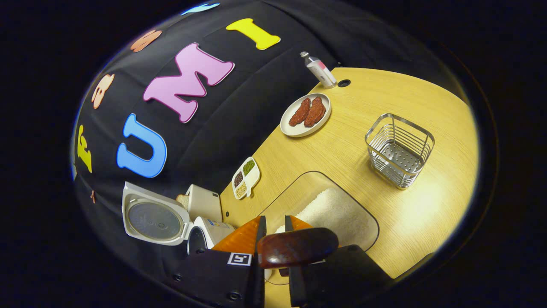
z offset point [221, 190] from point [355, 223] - 21.4 inches
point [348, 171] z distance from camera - 9.9 inches
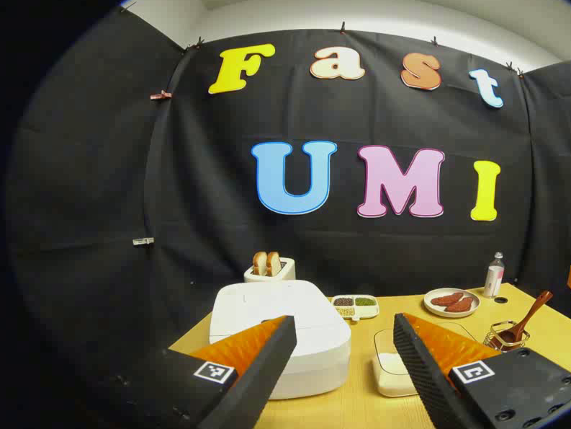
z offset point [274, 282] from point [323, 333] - 9.4 inches
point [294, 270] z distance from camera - 30.7 inches
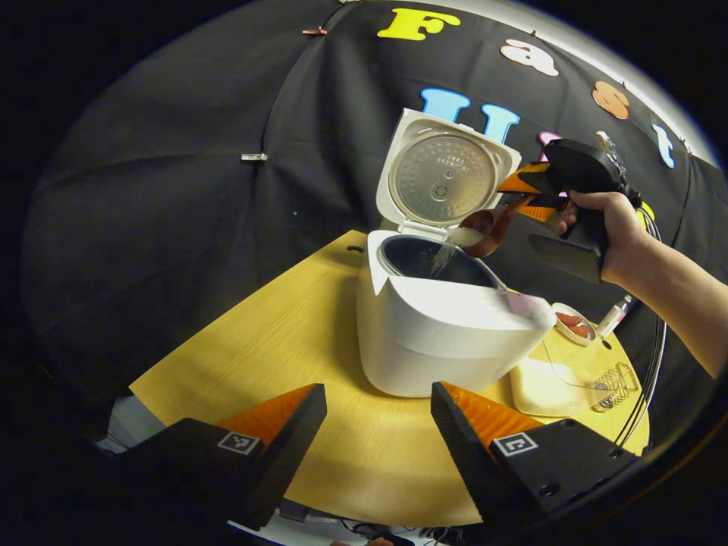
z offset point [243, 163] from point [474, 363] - 16.5 inches
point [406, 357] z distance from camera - 8.9 inches
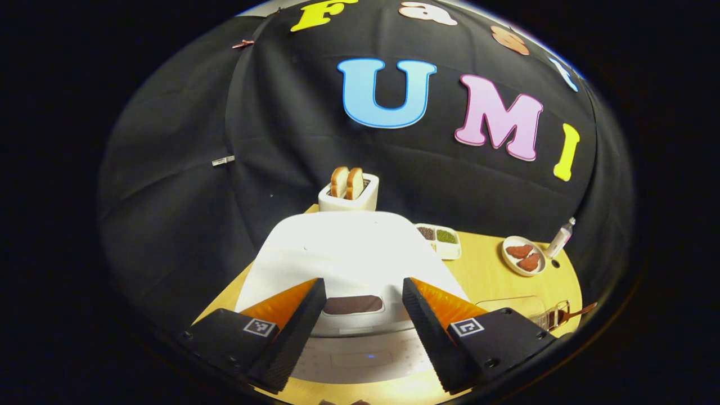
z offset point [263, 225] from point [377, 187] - 6.9 inches
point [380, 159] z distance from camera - 22.5 inches
